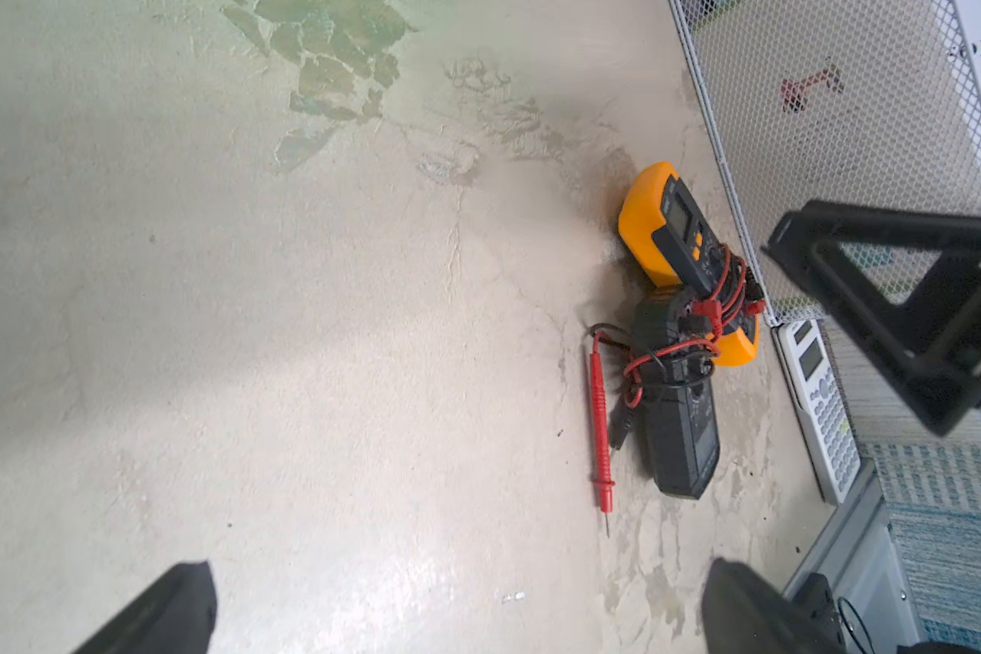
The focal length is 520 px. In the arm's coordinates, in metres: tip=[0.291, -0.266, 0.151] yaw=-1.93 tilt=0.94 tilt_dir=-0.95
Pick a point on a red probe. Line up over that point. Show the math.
Red probe: at (602, 422)
Going straight down, the gripper lands at: (253, 517)
Offset right in the picture ≈ 0.196 m
Offset up in the picture ≈ 0.036 m
Picture right, in the arm's axes = (cos(yaw), sin(yaw)) = (cos(-1.93), sin(-1.93)) = (-0.352, -0.936)
Picture up, in the arm's axes = (-sin(yaw), cos(yaw)) = (0.936, -0.352)
Move = offset right × picture right + offset up × picture up = 0.196 × (-0.352, -0.936) + 0.036 × (0.936, -0.352) = (-0.035, -0.196) m
Goal = tip + move = (0.291, -0.266) + (-0.035, -0.196) = (0.256, -0.462) m
Length of the move = √((-0.035)² + (-0.196)²) = 0.199 m
Lined up before moving (within 0.02 m)? 0.199 ≥ 0.02, so no
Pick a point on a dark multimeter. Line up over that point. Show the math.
Dark multimeter: at (683, 422)
Going straight down, the gripper lands at: (253, 517)
Offset right in the picture ≈ 0.228 m
Offset up in the picture ≈ 0.035 m
Picture right, in the arm's axes = (cos(yaw), sin(yaw)) = (cos(-1.93), sin(-1.93)) = (-0.352, -0.936)
Picture up, in the arm's axes = (-sin(yaw), cos(yaw)) = (0.936, -0.352)
Move = offset right × picture right + offset up × picture up = 0.228 × (-0.352, -0.936) + 0.035 × (0.936, -0.352) = (-0.047, -0.226) m
Goal = tip + move = (0.291, -0.266) + (-0.047, -0.226) = (0.244, -0.492) m
Length of the move = √((-0.047)² + (-0.226)²) = 0.231 m
Lined up before moving (within 0.02 m)? 0.231 ≥ 0.02, so no
